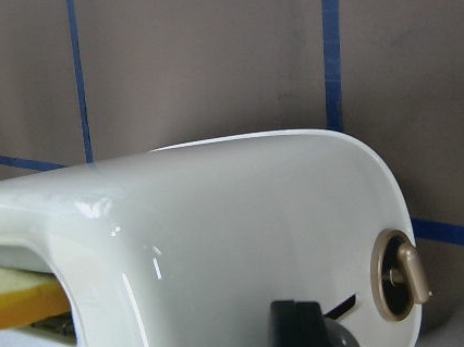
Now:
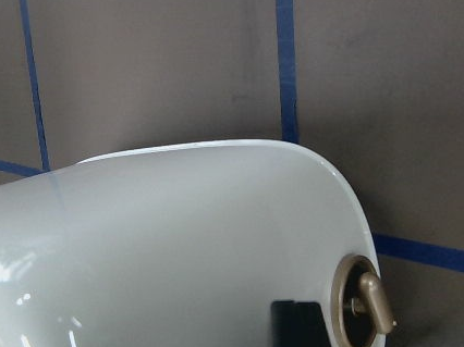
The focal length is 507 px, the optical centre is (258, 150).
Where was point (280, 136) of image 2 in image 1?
[325, 128]
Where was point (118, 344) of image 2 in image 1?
[215, 298]
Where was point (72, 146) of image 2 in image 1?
[117, 146]
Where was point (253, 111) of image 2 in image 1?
[298, 108]
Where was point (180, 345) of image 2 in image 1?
[264, 303]
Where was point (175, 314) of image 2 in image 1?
[259, 277]
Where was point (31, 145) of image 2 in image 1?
[75, 146]
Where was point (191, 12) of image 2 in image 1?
[238, 17]
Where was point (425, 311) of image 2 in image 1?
out of view
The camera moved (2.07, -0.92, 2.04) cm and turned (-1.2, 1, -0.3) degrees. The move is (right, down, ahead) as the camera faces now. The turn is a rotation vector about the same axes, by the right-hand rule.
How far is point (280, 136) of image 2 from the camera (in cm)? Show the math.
Match in image 1: (325, 128)
Lens distortion: small
With the camera's turn undone = (325, 128) rotated by (1.2, -1, 0.3) degrees = (316, 118)
Parallax in x = 316 - 280 = 36 px
Pixels from centre = 316 - 258 = 58 px
Depth = (focal length × move right - pixels from centre × move ahead) / parallax = (507 × 2.07 - 58 × 2.04) / 36 = (1049.49 - 118.32) / 36 = 931.17 / 36 = 25.9 cm
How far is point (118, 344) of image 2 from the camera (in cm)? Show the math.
Match in image 1: (215, 298)
Lens distortion: small
With the camera's turn undone = (215, 298) rotated by (1.2, -1, 0.3) degrees = (206, 287)
Parallax in x = 206 - 118 = 88 px
Pixels from centre = 206 - 258 = -52 px
Depth = (focal length × move right - pixels from centre × move ahead) / parallax = (507 × 2.07 - (-52) × 2.04) / 88 = (1049.49 - (-106.08)) / 88 = 1155.57 / 88 = 13.1 cm
